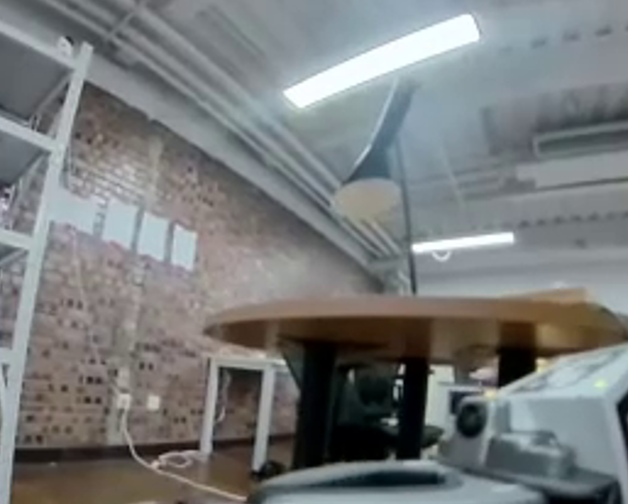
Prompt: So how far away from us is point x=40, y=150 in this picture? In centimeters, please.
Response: 113.5 centimeters

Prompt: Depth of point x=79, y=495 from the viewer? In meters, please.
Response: 1.035 meters

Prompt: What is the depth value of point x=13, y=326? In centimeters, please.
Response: 128.1 centimeters

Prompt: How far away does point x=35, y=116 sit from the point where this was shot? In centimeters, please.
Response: 144.3 centimeters

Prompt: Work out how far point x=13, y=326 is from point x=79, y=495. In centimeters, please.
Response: 85.8 centimeters

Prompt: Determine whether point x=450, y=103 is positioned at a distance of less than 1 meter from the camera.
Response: no

